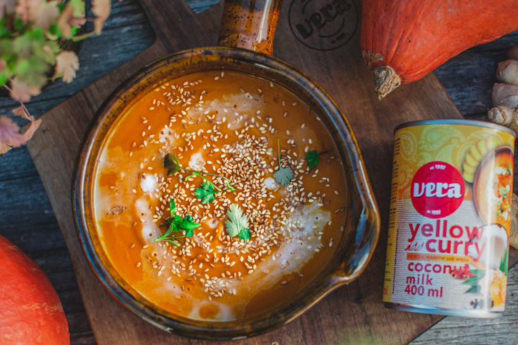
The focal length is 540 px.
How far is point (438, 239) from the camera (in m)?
0.31
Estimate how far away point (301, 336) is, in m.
0.35
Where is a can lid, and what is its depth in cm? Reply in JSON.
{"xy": [455, 122], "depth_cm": 31.0}
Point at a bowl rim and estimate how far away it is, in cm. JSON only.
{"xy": [354, 178], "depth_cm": 31.5}
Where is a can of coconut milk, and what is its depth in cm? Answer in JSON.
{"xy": [450, 218], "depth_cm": 31.0}
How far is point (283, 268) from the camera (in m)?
0.34
